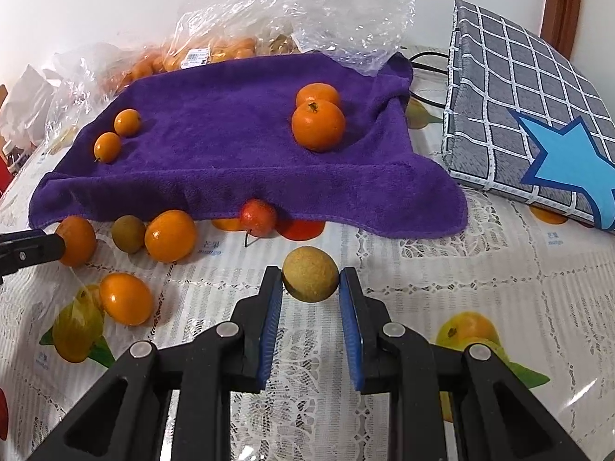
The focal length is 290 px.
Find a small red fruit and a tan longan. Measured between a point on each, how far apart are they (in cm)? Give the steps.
Small red fruit: pixel (258, 217), depth ≈ 17.3 cm
Tan longan: pixel (310, 274), depth ≈ 11.3 cm
Difference in the image plane ≈ 3.7 cm
Depth difference = 17.3 - 11.3 = 6.0 cm
Straight-line distance = √(difference in the image plane² + depth difference²) = √(3.7² + 6.0²) = 7.0 cm
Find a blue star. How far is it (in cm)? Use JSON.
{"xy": [551, 129], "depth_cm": 20.4}
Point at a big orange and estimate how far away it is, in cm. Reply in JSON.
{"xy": [75, 240], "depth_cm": 15.9}
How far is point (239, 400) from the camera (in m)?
0.12
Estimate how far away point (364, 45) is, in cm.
27.3
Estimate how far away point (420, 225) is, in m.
0.17
